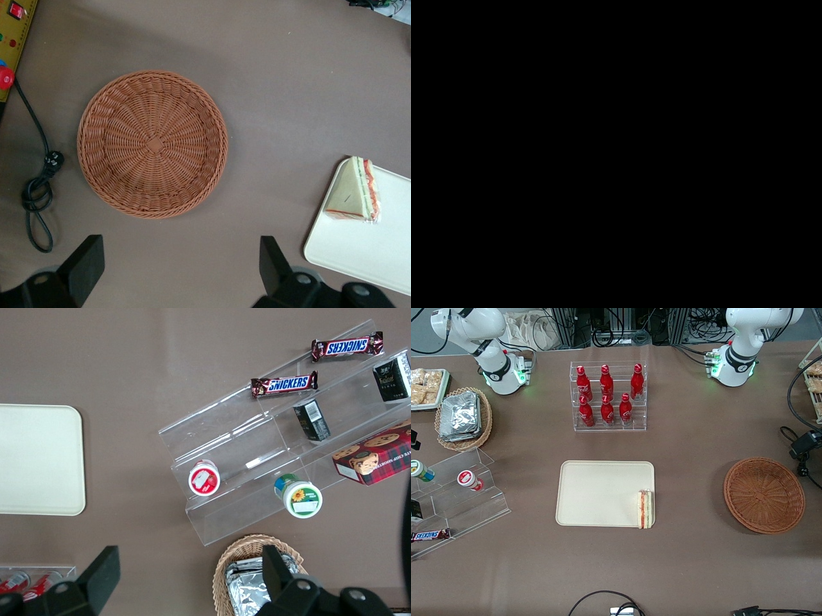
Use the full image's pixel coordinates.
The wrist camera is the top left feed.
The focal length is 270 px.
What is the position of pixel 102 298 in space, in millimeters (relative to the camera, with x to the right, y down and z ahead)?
(-234, 330, 600)

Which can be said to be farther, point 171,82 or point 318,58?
point 318,58

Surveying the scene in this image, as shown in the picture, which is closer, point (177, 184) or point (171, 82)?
point (171, 82)

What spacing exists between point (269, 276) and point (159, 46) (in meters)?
0.526

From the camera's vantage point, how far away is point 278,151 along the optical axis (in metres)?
0.595

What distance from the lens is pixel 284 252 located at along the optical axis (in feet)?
2.040

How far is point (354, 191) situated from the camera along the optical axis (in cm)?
55.7

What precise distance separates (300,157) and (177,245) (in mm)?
341

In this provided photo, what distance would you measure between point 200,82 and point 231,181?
22.7 centimetres

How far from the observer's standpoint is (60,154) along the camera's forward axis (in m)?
0.546

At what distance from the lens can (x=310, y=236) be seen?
617 mm

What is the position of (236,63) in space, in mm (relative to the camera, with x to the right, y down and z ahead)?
(67, -193, 567)

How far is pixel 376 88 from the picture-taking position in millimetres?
597

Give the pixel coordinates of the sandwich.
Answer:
[353, 191]

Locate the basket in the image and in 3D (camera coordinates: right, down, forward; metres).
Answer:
(151, 142), at (-0.112, -0.023, 0.558)

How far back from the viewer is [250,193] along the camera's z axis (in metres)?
0.600

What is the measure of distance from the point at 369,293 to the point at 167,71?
53.3cm

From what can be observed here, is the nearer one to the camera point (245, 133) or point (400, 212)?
point (245, 133)

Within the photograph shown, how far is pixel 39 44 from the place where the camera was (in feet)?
1.749
